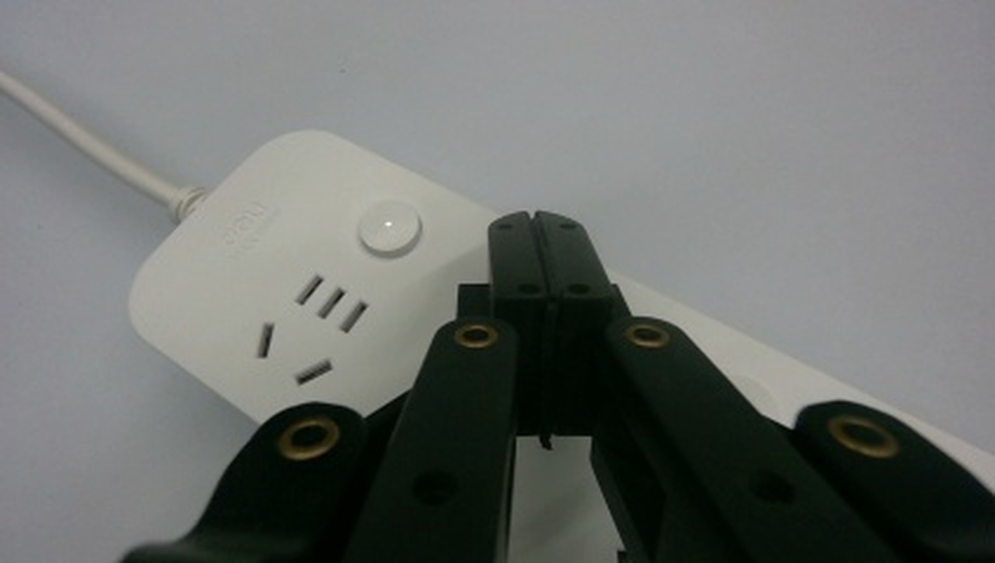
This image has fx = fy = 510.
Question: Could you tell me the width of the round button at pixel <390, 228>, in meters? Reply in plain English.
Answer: To fit around the round button at pixel <390, 228>, the fingers should spread 0.015 meters.

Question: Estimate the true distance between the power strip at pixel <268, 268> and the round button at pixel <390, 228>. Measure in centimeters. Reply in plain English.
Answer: A straight line from the power strip at pixel <268, 268> to the round button at pixel <390, 228> would be 2.9 centimeters long.

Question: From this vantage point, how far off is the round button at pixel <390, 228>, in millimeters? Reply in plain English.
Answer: The round button at pixel <390, 228> is at a depth of 117 millimeters.

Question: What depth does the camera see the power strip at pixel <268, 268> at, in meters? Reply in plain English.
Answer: The power strip at pixel <268, 268> sits 0.115 meters from the camera.

